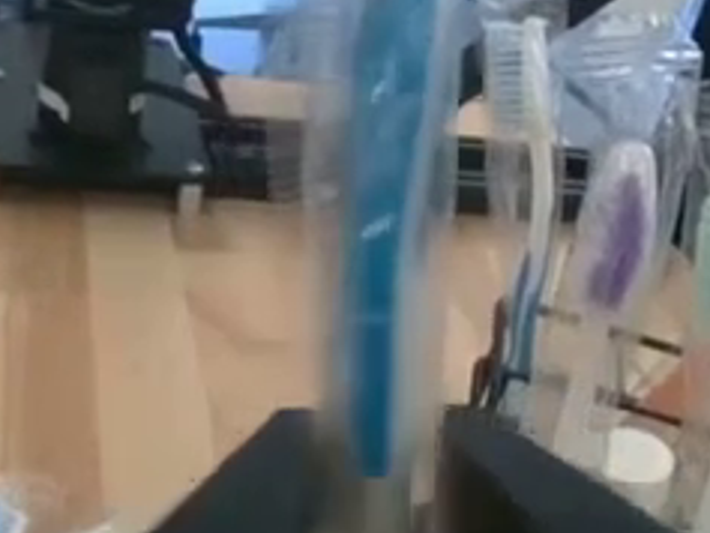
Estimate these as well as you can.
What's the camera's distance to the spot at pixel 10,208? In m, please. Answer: 0.483 meters
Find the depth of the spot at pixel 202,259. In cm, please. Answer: 48.4 centimeters
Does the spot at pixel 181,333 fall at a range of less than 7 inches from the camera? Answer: nope
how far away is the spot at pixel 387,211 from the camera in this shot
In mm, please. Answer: 88 millimeters
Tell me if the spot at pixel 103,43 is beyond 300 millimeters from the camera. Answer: yep
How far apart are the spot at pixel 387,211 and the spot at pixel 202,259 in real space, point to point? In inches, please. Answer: 15.9 inches
